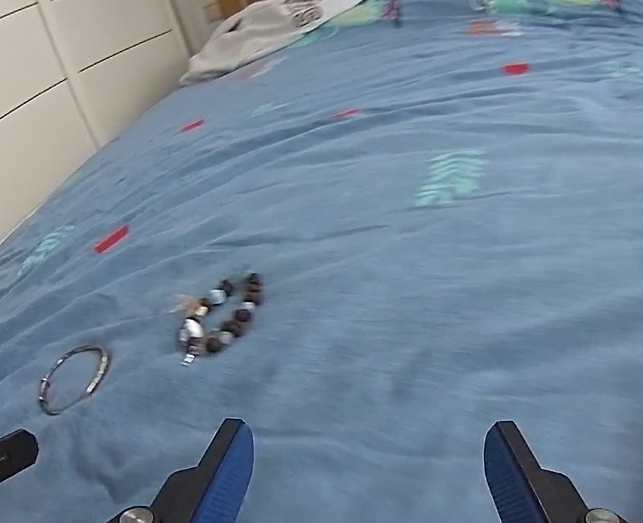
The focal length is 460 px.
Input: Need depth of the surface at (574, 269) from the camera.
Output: Approximately 24cm.
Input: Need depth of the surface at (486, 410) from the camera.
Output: Approximately 19cm.
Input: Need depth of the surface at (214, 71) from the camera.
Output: Approximately 122cm.
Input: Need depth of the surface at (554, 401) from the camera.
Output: Approximately 18cm.
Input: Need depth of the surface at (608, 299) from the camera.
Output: Approximately 21cm.
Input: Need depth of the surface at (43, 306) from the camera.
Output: Approximately 40cm.
